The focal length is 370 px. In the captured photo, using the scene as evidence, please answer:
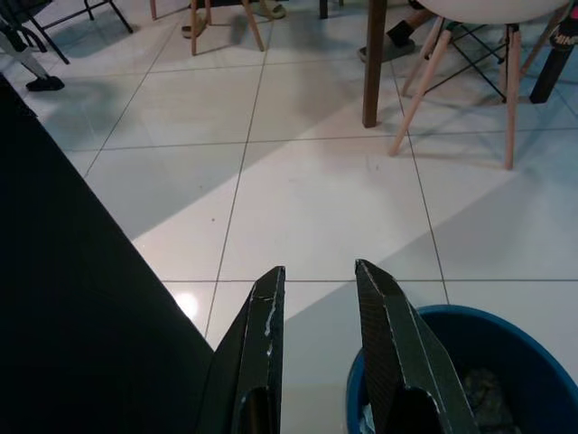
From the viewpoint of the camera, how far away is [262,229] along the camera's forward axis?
997mm

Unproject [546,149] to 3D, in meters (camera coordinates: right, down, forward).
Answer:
(0.753, -0.196, 1.098)

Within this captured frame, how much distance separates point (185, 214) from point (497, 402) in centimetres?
83.9

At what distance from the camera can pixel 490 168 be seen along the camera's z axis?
3.498ft

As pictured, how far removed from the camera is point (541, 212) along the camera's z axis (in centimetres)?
95.1

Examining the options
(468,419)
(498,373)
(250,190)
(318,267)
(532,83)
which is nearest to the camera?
(468,419)

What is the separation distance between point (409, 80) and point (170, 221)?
3.086ft

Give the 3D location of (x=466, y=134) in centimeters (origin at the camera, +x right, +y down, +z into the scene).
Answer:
(55.0, -25.8, 117.3)

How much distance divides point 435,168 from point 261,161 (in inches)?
20.63

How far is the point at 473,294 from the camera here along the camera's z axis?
0.83 metres

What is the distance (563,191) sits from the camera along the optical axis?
991 millimetres

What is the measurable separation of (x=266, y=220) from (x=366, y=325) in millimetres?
923

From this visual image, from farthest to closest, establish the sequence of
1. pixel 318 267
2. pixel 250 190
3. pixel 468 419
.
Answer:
pixel 250 190 > pixel 318 267 > pixel 468 419

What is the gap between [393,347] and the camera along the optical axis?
74 millimetres

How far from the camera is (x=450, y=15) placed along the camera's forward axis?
873 millimetres

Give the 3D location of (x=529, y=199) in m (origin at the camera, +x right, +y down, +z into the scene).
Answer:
(0.629, -0.044, 0.983)

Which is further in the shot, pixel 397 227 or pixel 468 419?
pixel 397 227

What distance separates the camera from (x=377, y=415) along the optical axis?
8.0 cm

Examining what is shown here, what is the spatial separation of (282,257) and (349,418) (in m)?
0.51

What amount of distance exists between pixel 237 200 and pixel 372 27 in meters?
0.60

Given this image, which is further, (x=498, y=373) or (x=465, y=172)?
(x=465, y=172)

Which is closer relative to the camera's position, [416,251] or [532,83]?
[416,251]

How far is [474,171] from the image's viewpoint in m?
1.07
